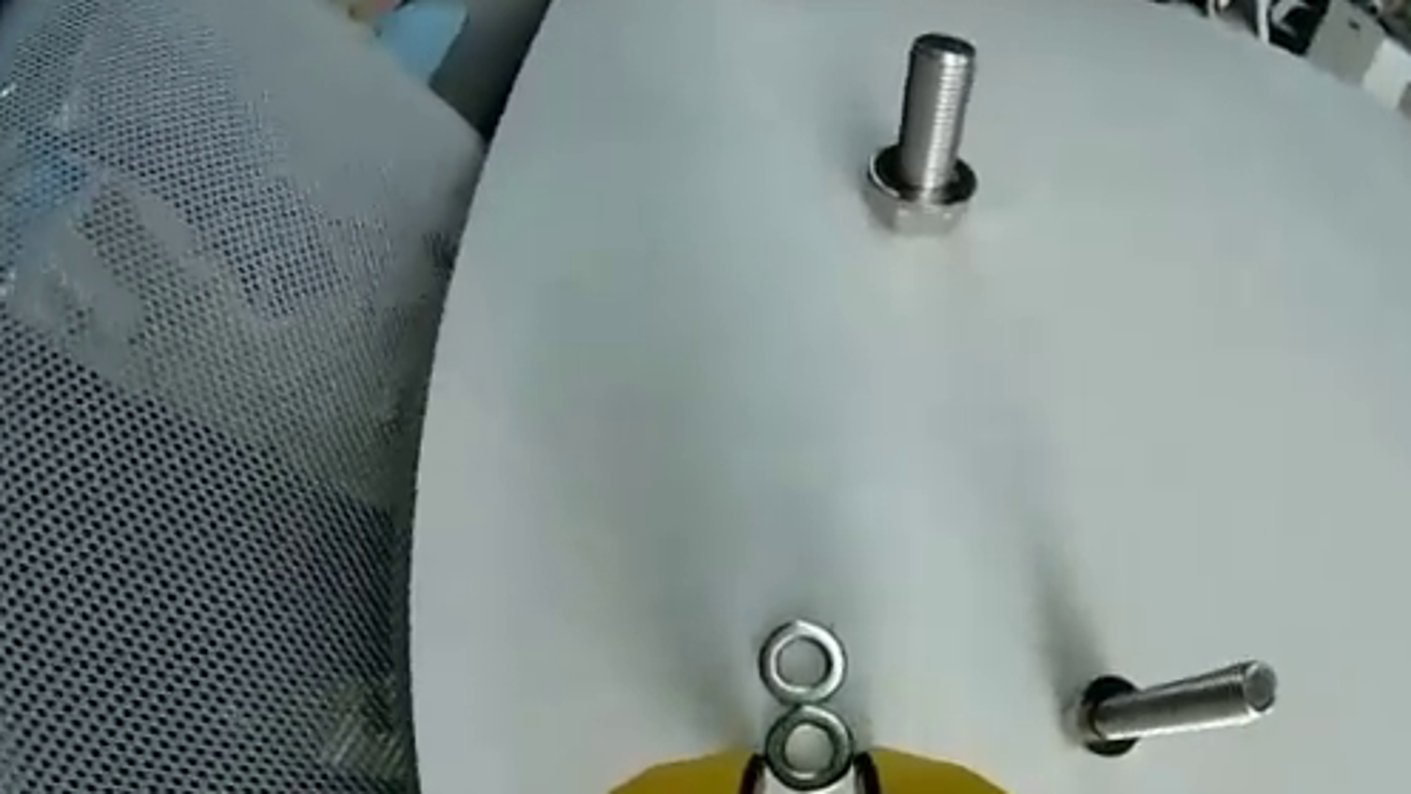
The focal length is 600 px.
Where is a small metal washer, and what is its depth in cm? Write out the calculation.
Position in the image: (797, 630)
Endpoints: (760, 663), (843, 663)
Apparent span = 843 - 760 = 83 px
True span ≈ 1.9 cm
Distance = focal length · true span / apparent span = 600 · 1.9 / 83 = 13.7 cm
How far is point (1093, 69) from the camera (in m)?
0.251
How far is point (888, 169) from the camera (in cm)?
17.3
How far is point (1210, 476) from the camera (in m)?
0.148
